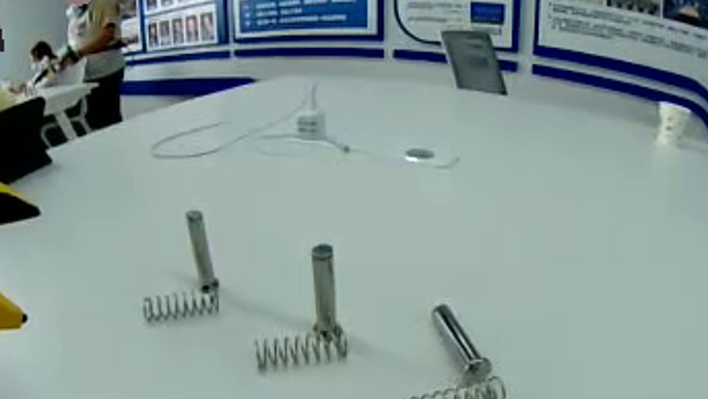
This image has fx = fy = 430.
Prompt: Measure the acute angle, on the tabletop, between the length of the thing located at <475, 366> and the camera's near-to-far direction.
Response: about 13 deg

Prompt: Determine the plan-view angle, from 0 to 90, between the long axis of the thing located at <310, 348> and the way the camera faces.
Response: about 79 deg

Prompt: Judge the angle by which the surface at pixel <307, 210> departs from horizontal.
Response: about 0 deg

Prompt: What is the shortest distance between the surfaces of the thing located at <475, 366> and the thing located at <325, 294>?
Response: about 5.5 cm

